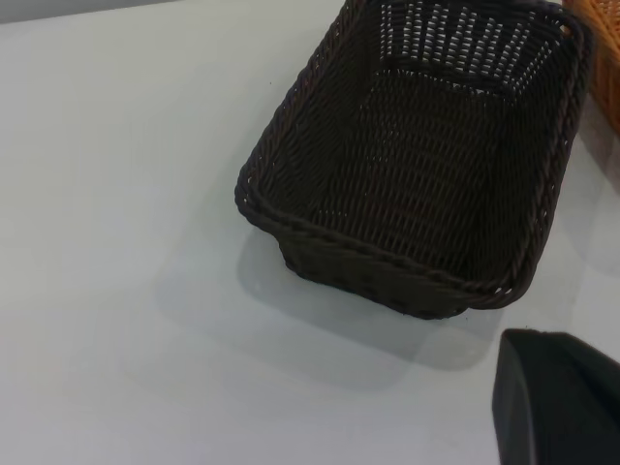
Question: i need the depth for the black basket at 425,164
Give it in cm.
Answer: 51.8 centimetres

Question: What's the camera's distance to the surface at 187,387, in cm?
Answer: 42.8 centimetres

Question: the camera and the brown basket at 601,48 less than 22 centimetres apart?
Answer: No

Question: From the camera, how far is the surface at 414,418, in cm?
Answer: 41.6 centimetres

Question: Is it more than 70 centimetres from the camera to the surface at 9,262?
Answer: No

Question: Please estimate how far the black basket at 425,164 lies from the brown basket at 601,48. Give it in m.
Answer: 0.180 metres

